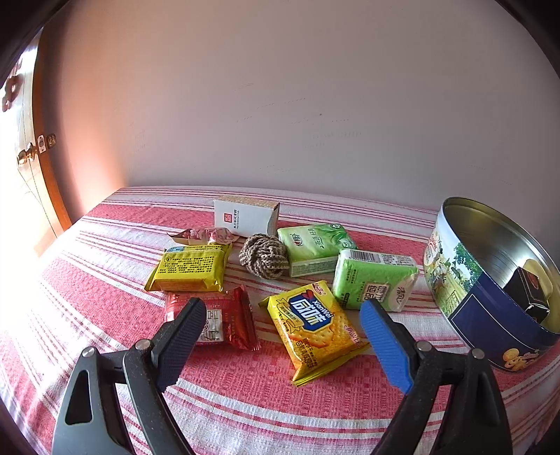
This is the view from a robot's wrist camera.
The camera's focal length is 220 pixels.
<question>To swap the red snack packet at x=230, y=324 and the yellow cracker pack at x=319, y=338, which way should someone at the camera slide the yellow cracker pack at x=319, y=338, right or left?</question>
<answer>left</answer>
<question>Two claims: the yellow cracker pack at x=319, y=338 is to the left of the red snack packet at x=230, y=324, or the yellow cracker pack at x=319, y=338 is to the right of the red snack packet at x=230, y=324, from the camera's view. Which direction appears in the true claim: right or left?</question>
<answer>right</answer>
